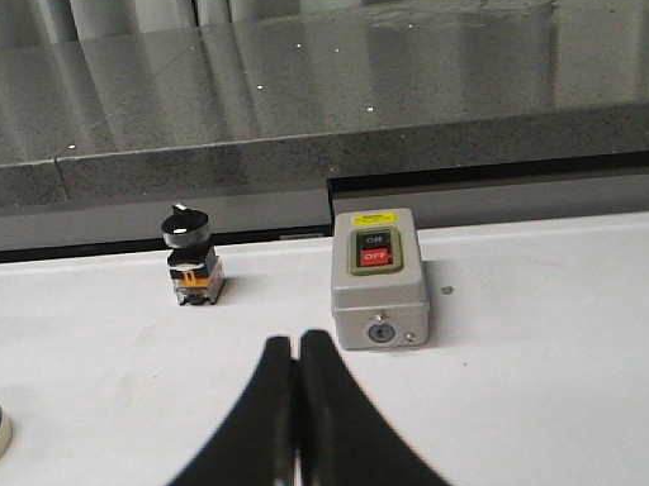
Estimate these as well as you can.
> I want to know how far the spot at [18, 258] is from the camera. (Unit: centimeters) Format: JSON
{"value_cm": 57.4}
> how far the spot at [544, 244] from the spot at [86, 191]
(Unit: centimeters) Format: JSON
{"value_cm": 37.0}
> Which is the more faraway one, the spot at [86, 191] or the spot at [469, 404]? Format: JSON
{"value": "spot at [86, 191]"}
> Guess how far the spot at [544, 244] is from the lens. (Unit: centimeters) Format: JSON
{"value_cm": 48.6}
